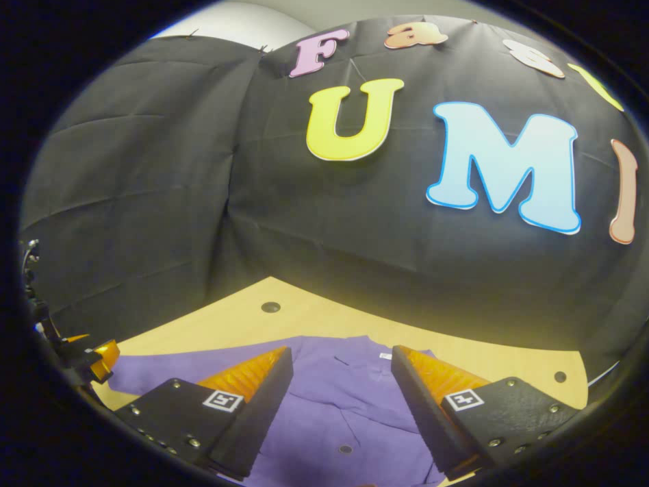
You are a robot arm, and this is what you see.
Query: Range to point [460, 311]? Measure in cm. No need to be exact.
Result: 41
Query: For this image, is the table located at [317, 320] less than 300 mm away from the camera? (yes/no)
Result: No.
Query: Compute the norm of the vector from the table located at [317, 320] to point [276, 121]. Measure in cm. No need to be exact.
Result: 73
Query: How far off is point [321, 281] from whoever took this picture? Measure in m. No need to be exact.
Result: 0.64
